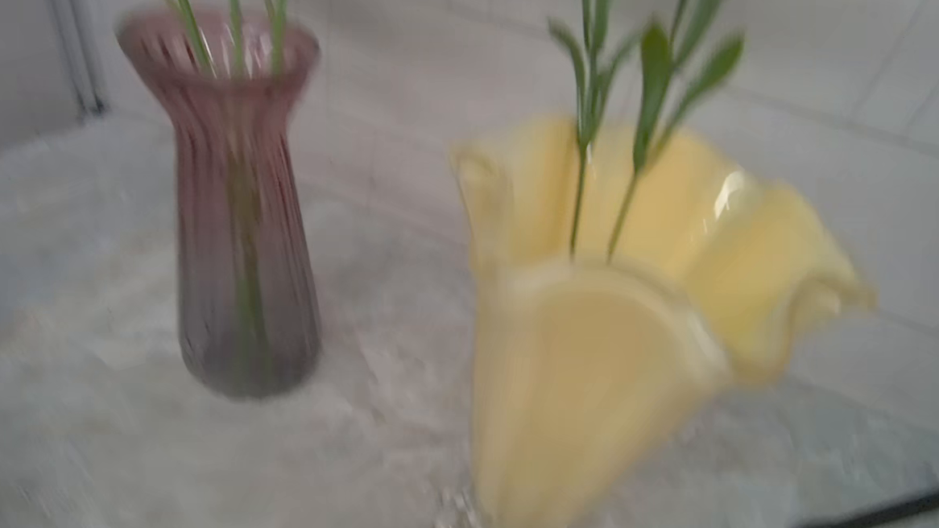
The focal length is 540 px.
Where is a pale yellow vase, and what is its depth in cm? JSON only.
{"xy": [613, 343], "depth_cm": 16.9}
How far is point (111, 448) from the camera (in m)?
0.37
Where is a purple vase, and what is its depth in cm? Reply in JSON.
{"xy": [248, 319], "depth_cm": 38.3}
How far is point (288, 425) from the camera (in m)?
0.40
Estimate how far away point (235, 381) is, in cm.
40.2
